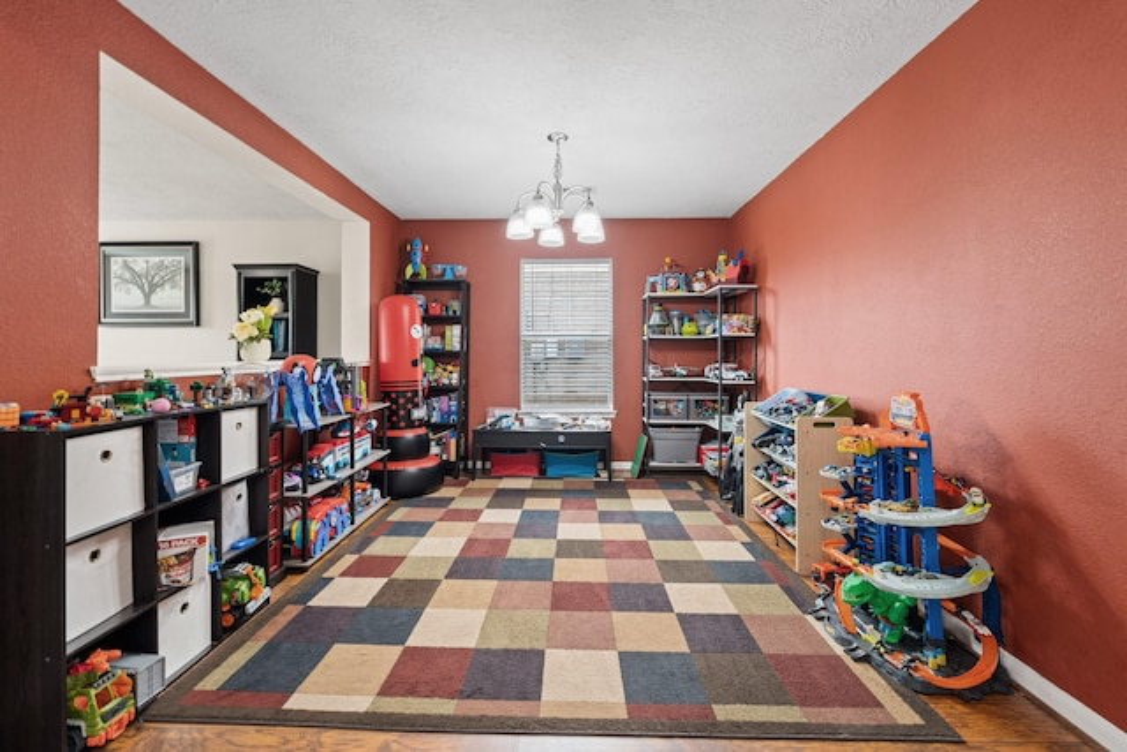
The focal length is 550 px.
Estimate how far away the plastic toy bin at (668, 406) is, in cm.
565.6
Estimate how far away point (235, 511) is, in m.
2.717
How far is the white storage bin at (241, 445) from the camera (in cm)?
267.8
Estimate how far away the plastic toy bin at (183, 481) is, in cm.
228.4
